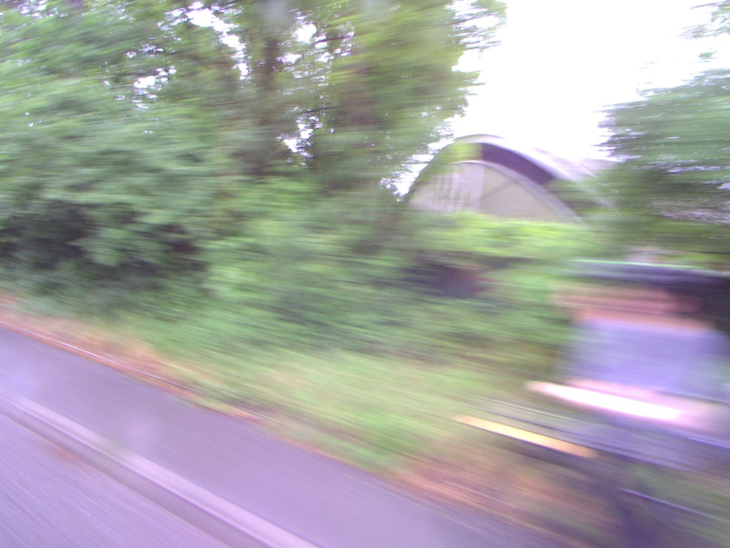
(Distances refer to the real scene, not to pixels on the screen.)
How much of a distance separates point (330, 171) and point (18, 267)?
247 inches

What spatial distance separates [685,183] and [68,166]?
23.2 ft

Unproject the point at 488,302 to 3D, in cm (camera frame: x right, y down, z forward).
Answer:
(183, 40, 655)

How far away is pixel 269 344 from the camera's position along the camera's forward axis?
5384mm

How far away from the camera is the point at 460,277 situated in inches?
269

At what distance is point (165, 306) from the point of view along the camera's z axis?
6370 millimetres

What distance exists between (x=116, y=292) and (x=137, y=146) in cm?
216

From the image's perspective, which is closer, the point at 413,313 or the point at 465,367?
the point at 465,367

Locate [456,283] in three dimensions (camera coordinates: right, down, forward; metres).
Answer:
(1.41, 0.14, 6.83)

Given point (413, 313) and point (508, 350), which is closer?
point (508, 350)

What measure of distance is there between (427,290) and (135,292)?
461cm

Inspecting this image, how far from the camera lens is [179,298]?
6.60m

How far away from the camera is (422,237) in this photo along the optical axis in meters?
6.48

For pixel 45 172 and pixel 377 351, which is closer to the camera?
pixel 377 351

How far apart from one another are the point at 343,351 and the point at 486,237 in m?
4.67

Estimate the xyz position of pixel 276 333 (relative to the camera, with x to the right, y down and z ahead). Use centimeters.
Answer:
(-103, 67, 534)

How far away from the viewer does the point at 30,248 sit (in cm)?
942

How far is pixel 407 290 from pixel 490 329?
1312 mm

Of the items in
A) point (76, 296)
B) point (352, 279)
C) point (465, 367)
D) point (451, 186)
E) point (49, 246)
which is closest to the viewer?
point (465, 367)

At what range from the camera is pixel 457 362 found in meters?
5.32

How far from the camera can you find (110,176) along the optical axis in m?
6.72

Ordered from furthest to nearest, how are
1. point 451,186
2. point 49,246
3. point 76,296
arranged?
point 49,246
point 76,296
point 451,186

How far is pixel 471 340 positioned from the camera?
18.8ft
